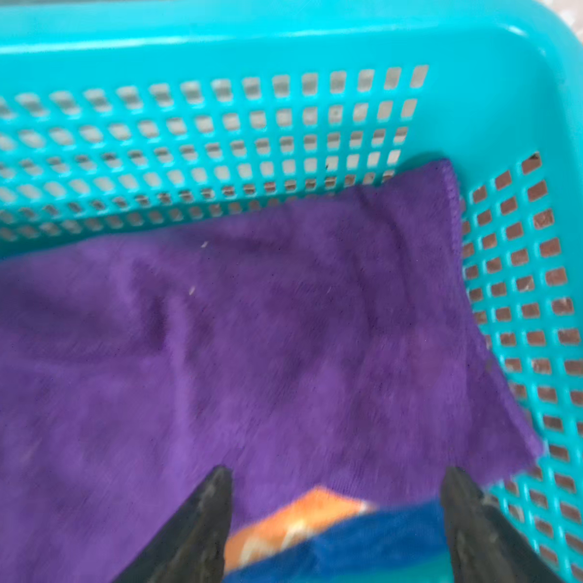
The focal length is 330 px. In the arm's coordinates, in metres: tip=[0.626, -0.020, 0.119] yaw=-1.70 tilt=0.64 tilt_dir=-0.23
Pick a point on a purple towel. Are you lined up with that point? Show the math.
Purple towel: at (268, 343)
Spot straight below the gripper: (321, 442)
Gap right in the picture ≈ -0.022 m
Gap up in the picture ≈ 0.038 m
Picture right, in the arm's axes = (cos(yaw), sin(yaw)) = (cos(-1.70), sin(-1.70)) = (-0.129, -0.992)
Picture up, in the arm's axes = (-sin(yaw), cos(yaw)) = (0.992, -0.129)
Move = gap right * picture right + gap up * picture up = -0.022 * (-0.129, -0.992) + 0.038 * (0.992, -0.129) = (0.041, 0.017) m
Target = tip + move = (0.626, -0.020) + (0.041, 0.017) = (0.667, -0.003) m
Distance to move = sqrt(0.041^2 + 0.017^2) = 0.044 m
Lined up (within 0.02 m)? 0.044 >= 0.02, so no
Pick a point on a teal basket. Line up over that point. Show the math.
Teal basket: at (71, 122)
Spot straight below the gripper: (321, 442)
Gap right in the picture ≈ -0.091 m
Gap up in the picture ≈ 0.112 m
Picture right, in the arm's axes = (cos(yaw), sin(yaw)) = (cos(-1.70), sin(-1.70)) = (-0.129, -0.992)
Picture up, in the arm's axes = (-sin(yaw), cos(yaw)) = (0.992, -0.129)
Move = gap right * picture right + gap up * picture up = -0.091 * (-0.129, -0.992) + 0.112 * (0.992, -0.129) = (0.123, 0.076) m
Target = tip + move = (0.626, -0.020) + (0.123, 0.076) = (0.749, 0.056) m
Distance to move = sqrt(0.123^2 + 0.076^2) = 0.145 m
Lined up to begin with (within 0.02 m)? 0.145 >= 0.02, so no
